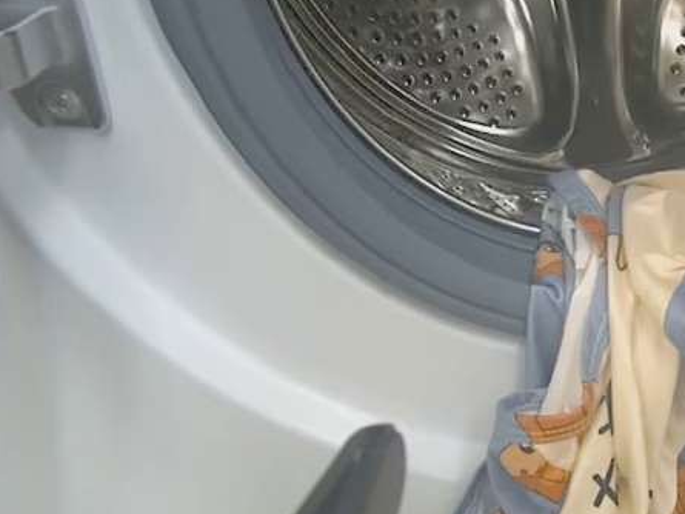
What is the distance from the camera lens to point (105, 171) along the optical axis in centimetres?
31.2

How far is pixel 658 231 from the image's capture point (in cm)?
29.9

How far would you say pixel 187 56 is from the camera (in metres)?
0.281

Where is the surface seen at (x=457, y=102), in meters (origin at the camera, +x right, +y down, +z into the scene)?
(0.092, -0.127, 0.627)

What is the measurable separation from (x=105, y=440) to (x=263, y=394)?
0.241ft

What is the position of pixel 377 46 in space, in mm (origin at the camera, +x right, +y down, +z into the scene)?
(28, -164, 620)

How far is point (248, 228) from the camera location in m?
0.317

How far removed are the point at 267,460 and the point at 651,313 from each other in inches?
7.38

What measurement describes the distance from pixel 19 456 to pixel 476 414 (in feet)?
0.659

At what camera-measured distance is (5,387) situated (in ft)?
1.169

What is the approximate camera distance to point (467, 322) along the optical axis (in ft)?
1.083

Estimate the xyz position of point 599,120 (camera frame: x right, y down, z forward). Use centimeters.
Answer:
(20.5, -11.4, 60.0)

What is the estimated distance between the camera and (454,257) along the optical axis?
31.9 cm

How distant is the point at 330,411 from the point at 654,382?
148 mm

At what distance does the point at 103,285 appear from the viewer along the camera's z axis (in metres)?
0.326

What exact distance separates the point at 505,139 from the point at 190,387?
0.380 metres

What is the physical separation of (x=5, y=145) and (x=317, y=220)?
0.351ft

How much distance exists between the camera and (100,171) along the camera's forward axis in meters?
0.312
